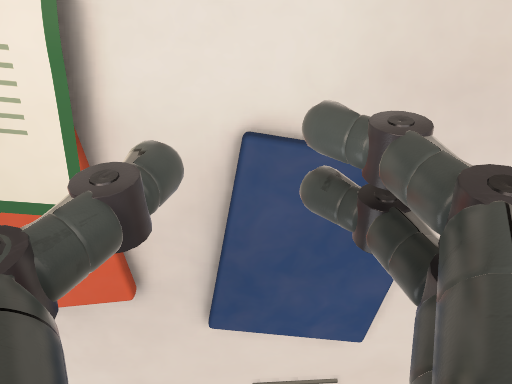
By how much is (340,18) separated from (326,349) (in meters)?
0.414

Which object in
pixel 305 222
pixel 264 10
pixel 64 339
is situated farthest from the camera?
pixel 64 339

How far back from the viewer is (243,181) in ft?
1.223

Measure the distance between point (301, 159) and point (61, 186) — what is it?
0.221 m

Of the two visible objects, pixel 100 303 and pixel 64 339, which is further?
pixel 64 339

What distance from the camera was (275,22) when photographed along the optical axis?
31.5 cm

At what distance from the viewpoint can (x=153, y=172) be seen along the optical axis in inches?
4.41

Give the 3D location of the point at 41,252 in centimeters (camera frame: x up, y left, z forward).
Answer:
(-1.3, 4.5, 8.3)

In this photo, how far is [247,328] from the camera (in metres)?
0.483

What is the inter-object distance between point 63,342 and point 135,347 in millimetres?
91

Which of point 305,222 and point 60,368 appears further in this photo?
point 305,222

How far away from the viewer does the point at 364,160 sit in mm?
106

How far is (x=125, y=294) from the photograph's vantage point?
1.437 ft

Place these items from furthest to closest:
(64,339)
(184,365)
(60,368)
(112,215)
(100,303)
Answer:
(184,365) > (64,339) > (100,303) > (112,215) > (60,368)

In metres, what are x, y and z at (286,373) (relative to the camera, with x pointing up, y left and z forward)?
(-0.257, -0.043, 0.561)

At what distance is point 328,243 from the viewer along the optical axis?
41.7 centimetres

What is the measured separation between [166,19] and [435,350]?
0.316 metres

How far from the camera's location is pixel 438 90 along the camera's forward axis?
0.348m

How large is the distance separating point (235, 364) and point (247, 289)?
16.2cm

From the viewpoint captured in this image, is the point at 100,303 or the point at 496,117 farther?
the point at 100,303

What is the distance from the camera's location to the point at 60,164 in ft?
1.153

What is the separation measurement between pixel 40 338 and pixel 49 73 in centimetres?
29.7

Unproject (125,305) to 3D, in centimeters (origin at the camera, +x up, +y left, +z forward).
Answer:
(-13.7, 15.8, 48.0)
